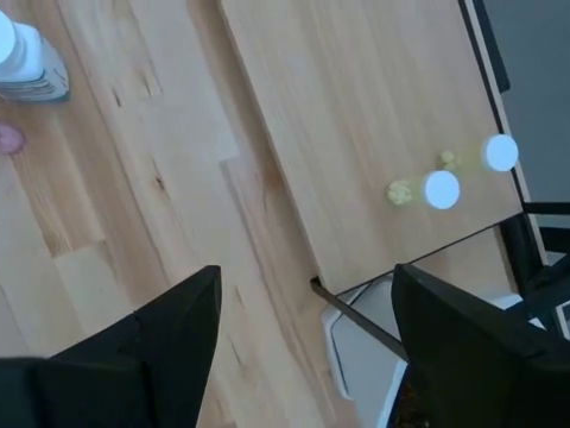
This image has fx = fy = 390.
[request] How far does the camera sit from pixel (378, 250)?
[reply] 324 millimeters
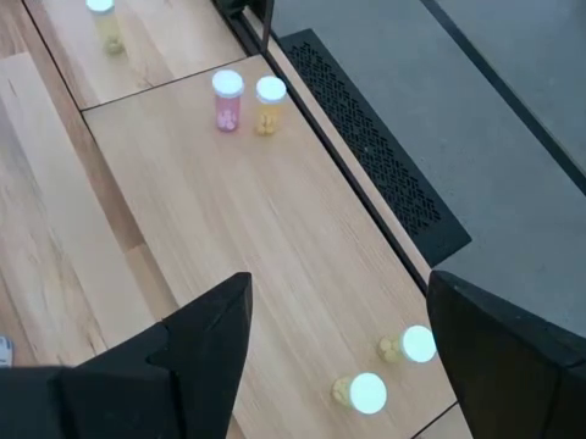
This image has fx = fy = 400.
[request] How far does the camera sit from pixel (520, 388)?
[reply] 64 millimeters
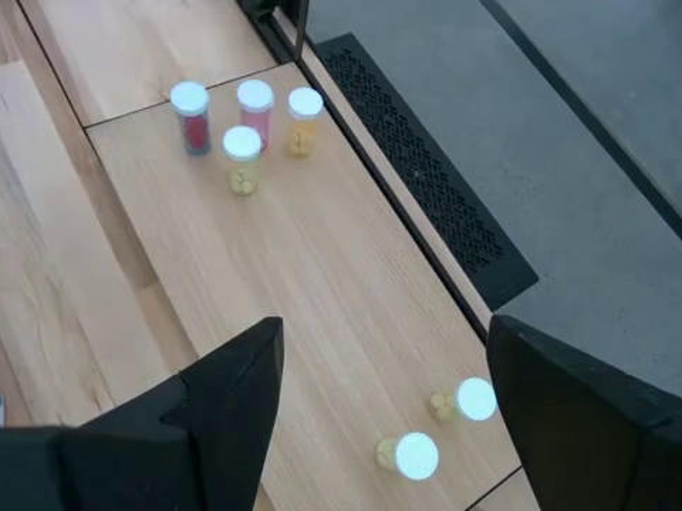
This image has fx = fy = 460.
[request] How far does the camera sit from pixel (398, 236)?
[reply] 392 millimeters
